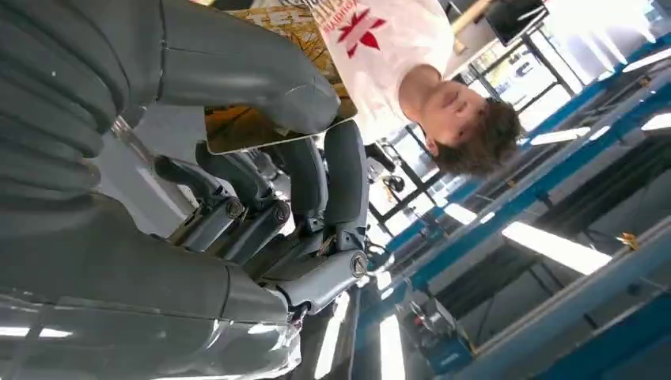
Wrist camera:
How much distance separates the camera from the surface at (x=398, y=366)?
It's about 282.6 centimetres away.

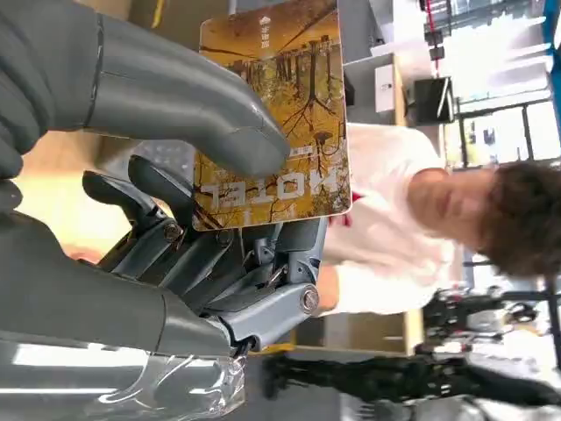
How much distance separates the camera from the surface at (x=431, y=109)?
It's about 289.5 centimetres away.

